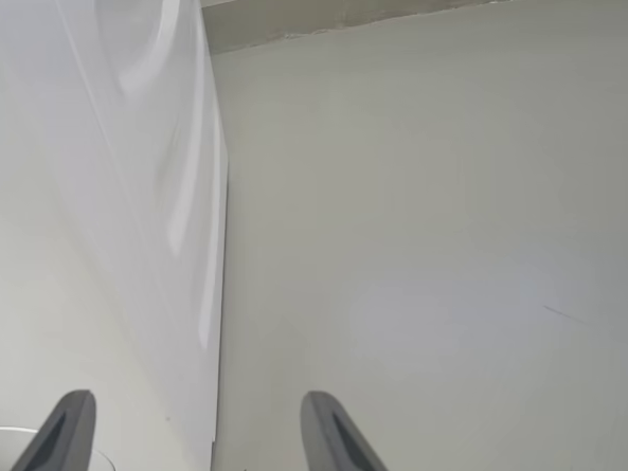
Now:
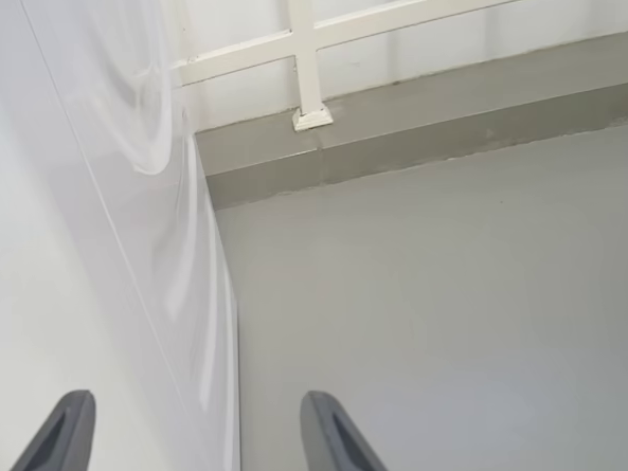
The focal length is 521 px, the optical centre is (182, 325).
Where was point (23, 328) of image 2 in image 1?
out of view
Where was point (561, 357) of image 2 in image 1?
[612, 229]
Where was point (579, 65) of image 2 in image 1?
out of view
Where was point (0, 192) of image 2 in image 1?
out of view
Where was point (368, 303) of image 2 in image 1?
[383, 163]
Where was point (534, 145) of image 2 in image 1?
out of view
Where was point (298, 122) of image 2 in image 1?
out of view
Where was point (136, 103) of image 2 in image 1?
out of view
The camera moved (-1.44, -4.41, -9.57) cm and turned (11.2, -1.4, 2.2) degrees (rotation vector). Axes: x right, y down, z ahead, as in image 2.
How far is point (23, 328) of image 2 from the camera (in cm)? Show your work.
In image 1: out of view, so can't triangulate
Depth by eye ≈ 23.3 cm
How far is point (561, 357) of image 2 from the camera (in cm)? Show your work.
In image 1: (612, 229)
Lens distortion: too large to triangulate
Depth by eye ≈ 53.7 cm
